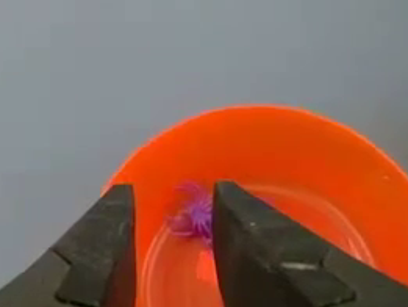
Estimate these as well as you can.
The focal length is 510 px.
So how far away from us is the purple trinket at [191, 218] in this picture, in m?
approx. 0.221 m
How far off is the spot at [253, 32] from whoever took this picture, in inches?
approx. 10.9 in
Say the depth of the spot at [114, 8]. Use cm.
approx. 30.5 cm
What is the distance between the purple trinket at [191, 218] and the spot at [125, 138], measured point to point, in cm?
approx. 6.0 cm
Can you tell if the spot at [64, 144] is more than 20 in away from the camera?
no
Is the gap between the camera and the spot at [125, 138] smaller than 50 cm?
yes
